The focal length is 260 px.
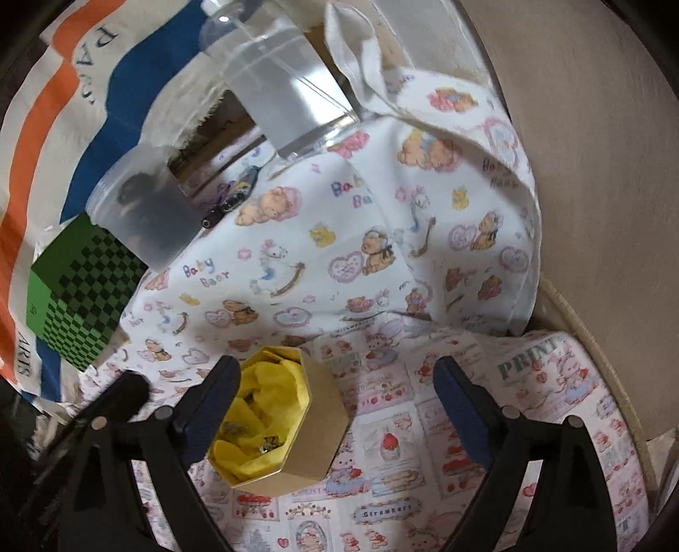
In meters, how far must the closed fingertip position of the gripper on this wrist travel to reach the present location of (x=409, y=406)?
0.079

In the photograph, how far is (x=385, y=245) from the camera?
0.640ft

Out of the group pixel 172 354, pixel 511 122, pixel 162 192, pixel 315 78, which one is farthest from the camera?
pixel 172 354

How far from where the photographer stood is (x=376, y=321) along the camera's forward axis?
0.236 m

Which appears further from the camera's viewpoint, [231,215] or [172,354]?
[172,354]

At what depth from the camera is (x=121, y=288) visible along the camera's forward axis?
24.0 cm

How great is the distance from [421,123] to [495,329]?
0.242 meters

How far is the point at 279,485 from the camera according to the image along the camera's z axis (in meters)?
0.134

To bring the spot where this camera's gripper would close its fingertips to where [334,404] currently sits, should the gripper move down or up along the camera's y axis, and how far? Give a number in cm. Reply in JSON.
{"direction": "down", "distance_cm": 4.5}

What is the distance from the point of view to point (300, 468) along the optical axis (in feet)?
0.433

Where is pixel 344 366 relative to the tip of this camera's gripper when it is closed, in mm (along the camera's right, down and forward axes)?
(5, 32, 87)

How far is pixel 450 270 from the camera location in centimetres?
20.9

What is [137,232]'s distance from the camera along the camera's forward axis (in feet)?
0.579

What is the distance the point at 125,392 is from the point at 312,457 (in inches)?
4.62

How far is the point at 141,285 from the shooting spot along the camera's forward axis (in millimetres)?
216

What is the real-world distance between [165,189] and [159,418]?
0.197 metres

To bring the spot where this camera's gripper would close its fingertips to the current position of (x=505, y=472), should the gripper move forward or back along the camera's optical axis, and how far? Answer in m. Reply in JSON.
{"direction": "back", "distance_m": 0.086}

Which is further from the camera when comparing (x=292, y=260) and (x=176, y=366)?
(x=176, y=366)

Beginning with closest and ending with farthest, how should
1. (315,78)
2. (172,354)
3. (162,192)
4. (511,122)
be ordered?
(511,122) → (315,78) → (162,192) → (172,354)

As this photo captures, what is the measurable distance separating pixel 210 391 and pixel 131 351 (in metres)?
0.269

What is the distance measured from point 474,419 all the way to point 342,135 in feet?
0.574

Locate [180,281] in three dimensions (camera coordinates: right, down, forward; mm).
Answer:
(-130, -4, 187)

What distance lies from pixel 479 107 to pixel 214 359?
332 mm

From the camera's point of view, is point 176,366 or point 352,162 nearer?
point 352,162

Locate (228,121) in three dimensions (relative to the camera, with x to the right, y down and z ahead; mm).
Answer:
(-147, -223, 277)

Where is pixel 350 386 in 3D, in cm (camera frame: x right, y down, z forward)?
(1.1, 8.0, 20.0)

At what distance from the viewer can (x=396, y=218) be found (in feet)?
0.512
